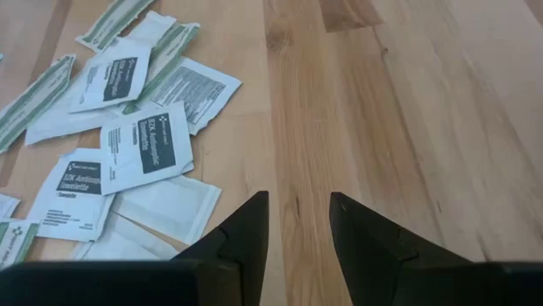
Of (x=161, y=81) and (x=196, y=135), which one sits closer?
(x=196, y=135)

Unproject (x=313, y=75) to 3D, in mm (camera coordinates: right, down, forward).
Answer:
(28, -50, 181)

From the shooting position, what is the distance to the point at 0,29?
0.255 meters

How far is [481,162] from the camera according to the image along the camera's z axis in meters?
0.142

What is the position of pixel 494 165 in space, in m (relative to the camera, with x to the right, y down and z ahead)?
(0.114, 0.006, 0.140)

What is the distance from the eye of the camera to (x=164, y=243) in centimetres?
15.0

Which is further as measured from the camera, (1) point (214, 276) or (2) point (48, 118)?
(2) point (48, 118)

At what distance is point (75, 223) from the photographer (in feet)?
0.530

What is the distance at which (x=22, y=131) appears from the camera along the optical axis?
198 mm

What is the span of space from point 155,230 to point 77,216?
51 mm

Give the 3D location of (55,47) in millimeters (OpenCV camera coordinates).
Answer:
(-179, -88, 233)

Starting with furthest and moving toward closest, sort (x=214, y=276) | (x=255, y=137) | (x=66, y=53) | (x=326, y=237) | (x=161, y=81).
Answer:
(x=66, y=53)
(x=161, y=81)
(x=255, y=137)
(x=326, y=237)
(x=214, y=276)

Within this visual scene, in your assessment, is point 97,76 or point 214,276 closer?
point 214,276

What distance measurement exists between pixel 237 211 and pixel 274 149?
0.080 metres

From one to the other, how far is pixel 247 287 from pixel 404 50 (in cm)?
17.5

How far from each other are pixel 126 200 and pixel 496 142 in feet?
0.679

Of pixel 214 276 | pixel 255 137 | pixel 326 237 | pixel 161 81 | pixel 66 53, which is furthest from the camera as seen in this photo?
pixel 66 53

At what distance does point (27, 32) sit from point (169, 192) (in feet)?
0.718

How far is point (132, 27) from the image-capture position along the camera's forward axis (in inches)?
8.97

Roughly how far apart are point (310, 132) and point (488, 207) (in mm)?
96

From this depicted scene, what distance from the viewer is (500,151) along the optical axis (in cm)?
14.2

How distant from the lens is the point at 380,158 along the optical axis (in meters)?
0.151

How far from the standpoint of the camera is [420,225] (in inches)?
5.27
